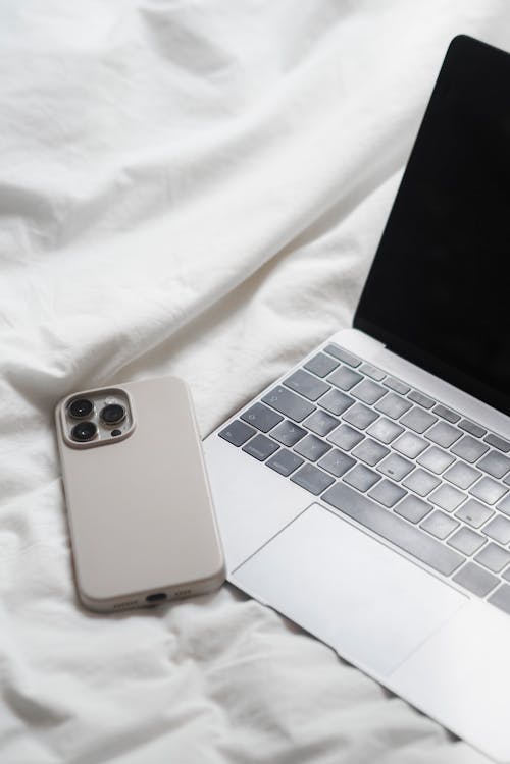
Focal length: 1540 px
Input: Planning a pinch grasp on the smartphone at [138, 495]: how wide is it? Use a full sentence.
Output: The real-world width of the smartphone at [138, 495] is close to 3.1 inches.
Input: Between the smartphone at [138, 495] and the keyboard key at [393, 529], how far is it? Use a full sentence.
Output: The estimated distance from the smartphone at [138, 495] to the keyboard key at [393, 529] is 5.7 inches.
